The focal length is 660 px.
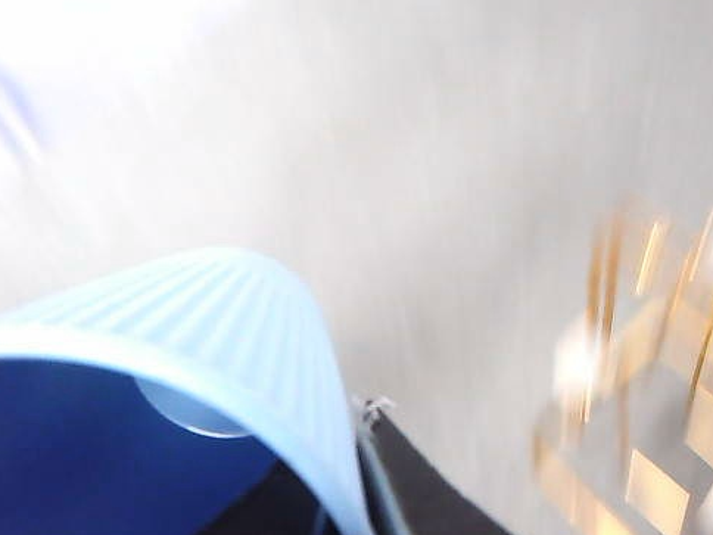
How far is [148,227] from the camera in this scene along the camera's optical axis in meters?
0.654

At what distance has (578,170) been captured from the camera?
1.841ft

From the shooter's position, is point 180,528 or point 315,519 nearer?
point 315,519

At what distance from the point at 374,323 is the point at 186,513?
0.371m

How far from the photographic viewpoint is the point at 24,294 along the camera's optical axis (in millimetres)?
644

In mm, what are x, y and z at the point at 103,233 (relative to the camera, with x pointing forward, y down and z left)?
(663, -33, 251)

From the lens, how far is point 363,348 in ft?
1.705

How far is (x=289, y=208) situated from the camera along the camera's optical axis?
0.623 metres

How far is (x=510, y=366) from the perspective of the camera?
0.481 m

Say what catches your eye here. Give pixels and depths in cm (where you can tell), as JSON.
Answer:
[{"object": "blue cup", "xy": [127, 383]}, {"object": "cup rack", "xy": [671, 383], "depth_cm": 44.5}]

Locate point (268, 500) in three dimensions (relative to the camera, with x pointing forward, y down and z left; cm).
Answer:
(9.0, 3.2, 1.2)

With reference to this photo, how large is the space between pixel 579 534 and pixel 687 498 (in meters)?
0.069

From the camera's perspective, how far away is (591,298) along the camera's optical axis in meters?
0.494

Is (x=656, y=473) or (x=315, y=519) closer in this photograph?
(x=315, y=519)

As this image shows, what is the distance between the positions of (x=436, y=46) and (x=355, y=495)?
660 millimetres

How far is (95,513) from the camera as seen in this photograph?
0.494ft

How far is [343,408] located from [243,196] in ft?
1.757

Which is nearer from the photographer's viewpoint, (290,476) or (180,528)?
(290,476)
